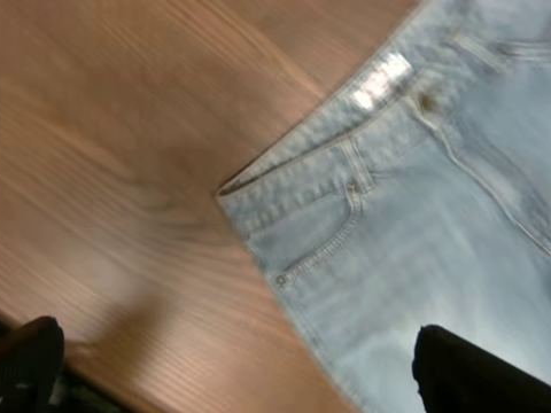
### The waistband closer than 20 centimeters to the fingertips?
No.

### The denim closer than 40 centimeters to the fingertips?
Yes.

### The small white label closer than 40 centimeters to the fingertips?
Yes.

